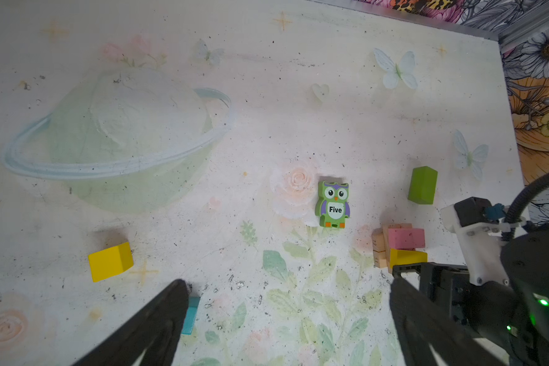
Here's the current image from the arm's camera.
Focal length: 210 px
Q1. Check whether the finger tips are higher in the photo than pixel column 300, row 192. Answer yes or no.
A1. No.

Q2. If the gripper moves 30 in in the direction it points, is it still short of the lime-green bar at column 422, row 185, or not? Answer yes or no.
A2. No.

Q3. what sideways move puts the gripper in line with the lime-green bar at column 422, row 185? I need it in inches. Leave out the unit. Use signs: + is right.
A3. 9.6

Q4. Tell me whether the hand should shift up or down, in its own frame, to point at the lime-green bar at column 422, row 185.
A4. down

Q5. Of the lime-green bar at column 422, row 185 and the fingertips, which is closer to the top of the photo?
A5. The lime-green bar at column 422, row 185.

